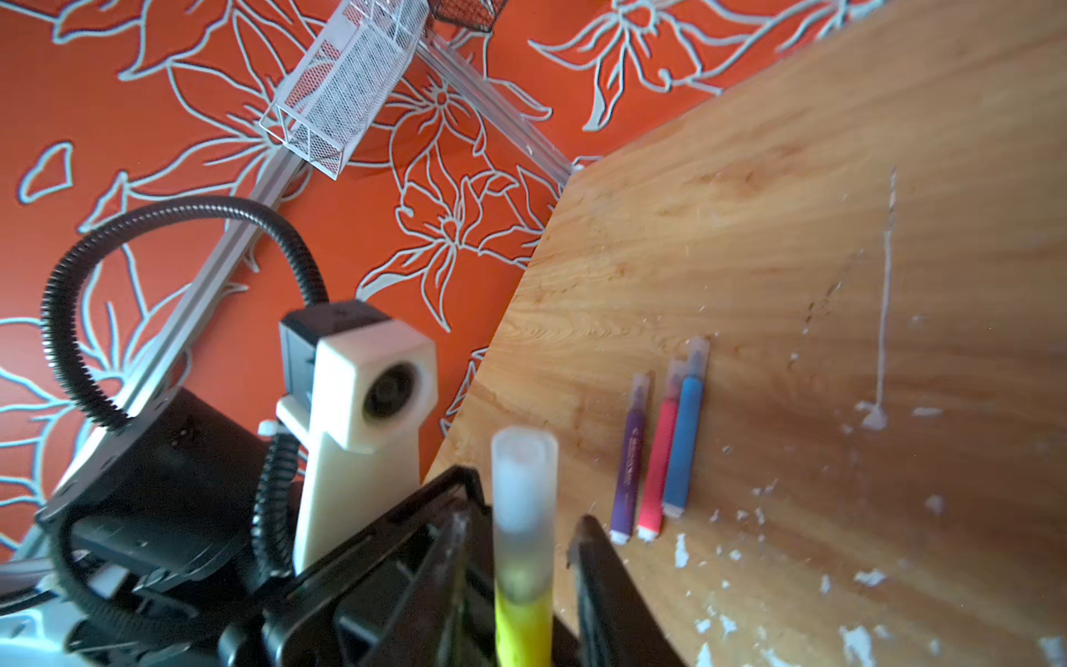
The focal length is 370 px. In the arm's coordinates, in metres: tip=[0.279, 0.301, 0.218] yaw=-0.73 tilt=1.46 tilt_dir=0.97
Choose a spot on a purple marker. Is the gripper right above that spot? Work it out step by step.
Purple marker: pixel (639, 399)
Going straight down, the gripper lands: below the image
Offset right in the image ≈ -0.054 m
Offset up in the image ≈ 0.189 m
Image right, in the arm's axes = (cos(yaw), sin(yaw)) = (cos(-0.73), sin(-0.73)) = (0.745, -0.667)
Image up, in the arm's axes = (-sin(yaw), cos(yaw)) = (0.667, 0.745)
Move = offset right × image right + offset up × image up = -0.054 × (0.745, -0.667) + 0.189 × (0.667, 0.745) = (0.086, 0.177) m
Target = tip + move = (0.279, 0.301) + (0.086, 0.177) = (0.365, 0.478) m
Length of the move = √(0.086² + 0.177²) = 0.197 m
Lined up (within 0.02 m)? 0.197 ≥ 0.02, so no
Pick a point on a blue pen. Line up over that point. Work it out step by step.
Blue pen: pixel (676, 494)
Going straight down, the gripper lands: below the image
Offset right in the image ≈ -0.050 m
Offset up in the image ≈ 0.100 m
Image right, in the arm's axes = (cos(yaw), sin(yaw)) = (cos(-0.73), sin(-0.73)) = (0.745, -0.667)
Image up, in the arm's axes = (-sin(yaw), cos(yaw)) = (0.667, 0.745)
Move = offset right × image right + offset up × image up = -0.050 × (0.745, -0.667) + 0.100 × (0.667, 0.745) = (0.029, 0.108) m
Target = tip + move = (0.279, 0.301) + (0.029, 0.108) = (0.308, 0.409) m
Length of the move = √(0.029² + 0.108²) = 0.112 m
Lined up to begin with (within 0.02 m)? 0.112 ≥ 0.02, so no
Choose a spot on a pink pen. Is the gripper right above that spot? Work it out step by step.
Pink pen: pixel (650, 519)
Going straight down, the gripper lands: below the image
Offset right in the image ≈ -0.075 m
Offset up in the image ≈ 0.093 m
Image right, in the arm's axes = (cos(yaw), sin(yaw)) = (cos(-0.73), sin(-0.73)) = (0.745, -0.667)
Image up, in the arm's axes = (-sin(yaw), cos(yaw)) = (0.667, 0.745)
Move = offset right × image right + offset up × image up = -0.075 × (0.745, -0.667) + 0.093 × (0.667, 0.745) = (0.006, 0.119) m
Target = tip + move = (0.279, 0.301) + (0.006, 0.119) = (0.285, 0.420) m
Length of the move = √(0.006² + 0.119²) = 0.119 m
Lined up (within 0.02 m)? 0.119 ≥ 0.02, so no
